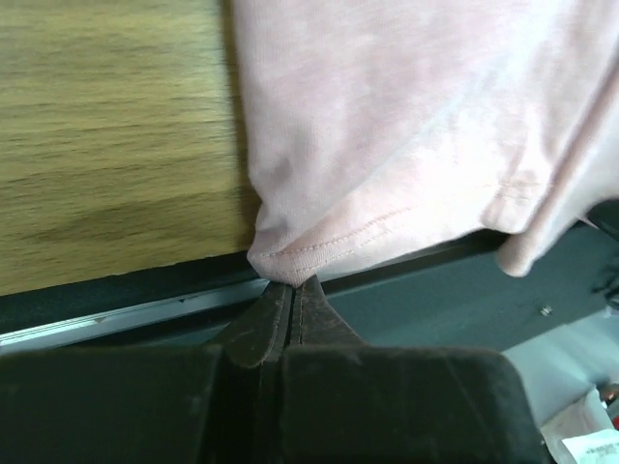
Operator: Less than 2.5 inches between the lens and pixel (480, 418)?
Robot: yes
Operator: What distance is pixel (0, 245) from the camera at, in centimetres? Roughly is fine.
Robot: 9 centimetres
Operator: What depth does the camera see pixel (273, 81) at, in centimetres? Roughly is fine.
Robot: 9 centimetres
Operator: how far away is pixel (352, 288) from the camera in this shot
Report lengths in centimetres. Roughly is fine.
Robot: 17 centimetres
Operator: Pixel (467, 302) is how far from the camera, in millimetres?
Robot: 225 millimetres
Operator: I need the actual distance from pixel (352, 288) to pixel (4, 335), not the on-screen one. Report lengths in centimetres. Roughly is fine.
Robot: 12 centimetres
